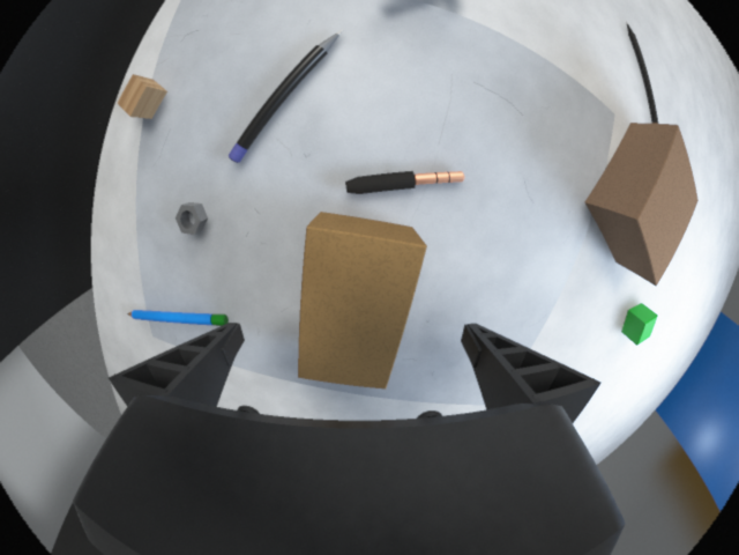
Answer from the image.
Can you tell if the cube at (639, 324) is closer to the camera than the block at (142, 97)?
No
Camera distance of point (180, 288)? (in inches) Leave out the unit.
6.7
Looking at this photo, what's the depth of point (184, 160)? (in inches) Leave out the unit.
5.2
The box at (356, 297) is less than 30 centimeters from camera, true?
Yes
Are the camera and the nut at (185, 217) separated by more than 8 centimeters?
Yes
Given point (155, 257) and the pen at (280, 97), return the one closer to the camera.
pen at (280, 97)
